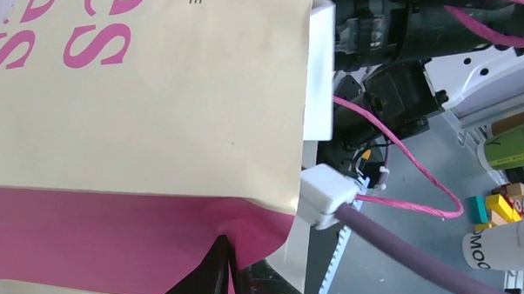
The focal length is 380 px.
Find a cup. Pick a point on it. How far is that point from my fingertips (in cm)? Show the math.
Where the fingertips would meet: at (234, 244), depth: about 14.9 cm
Cup: at (519, 246), depth: about 56.7 cm
Ahead = object depth - fingertip depth = 56.7 - 14.9 = 41.8 cm
Right of the fingertips: about 43.5 cm
Down from the fingertips: about 5.9 cm
Straight-line distance = sqrt(ahead^2 + right^2 + down^2) = sqrt(41.8^2 + 43.5^2 + 5.9^2) = 60.6 cm
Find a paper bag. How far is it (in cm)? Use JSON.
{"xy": [80, 136], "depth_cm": 11.5}
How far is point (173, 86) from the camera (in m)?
0.113
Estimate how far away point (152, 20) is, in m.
0.121
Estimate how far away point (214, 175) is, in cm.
10.1
